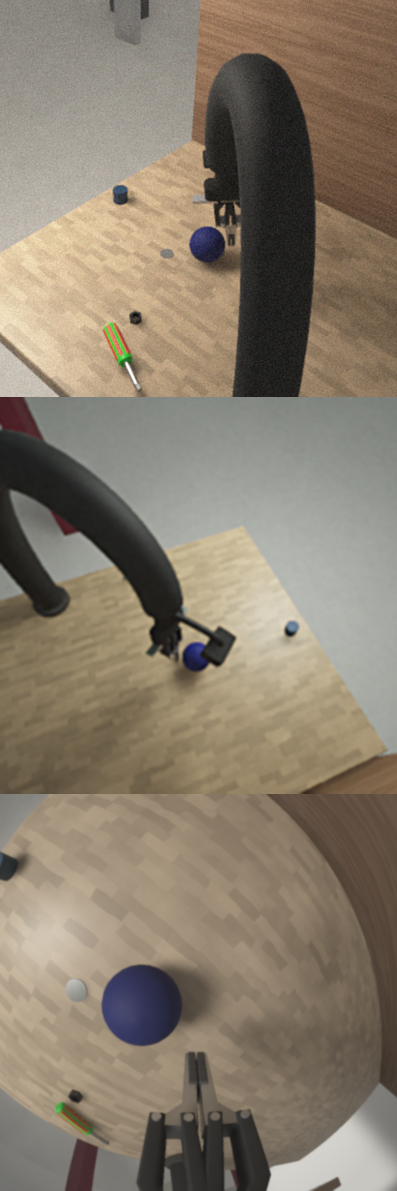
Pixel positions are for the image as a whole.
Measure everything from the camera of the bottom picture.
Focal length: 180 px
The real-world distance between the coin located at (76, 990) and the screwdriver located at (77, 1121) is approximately 22 cm.
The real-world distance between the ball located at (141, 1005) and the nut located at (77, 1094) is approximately 20 cm.
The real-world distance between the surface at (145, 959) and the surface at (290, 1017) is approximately 20 cm.
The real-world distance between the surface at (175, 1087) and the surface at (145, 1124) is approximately 11 cm.
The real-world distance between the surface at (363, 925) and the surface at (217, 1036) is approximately 32 cm.
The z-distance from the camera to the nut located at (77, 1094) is 18 cm.
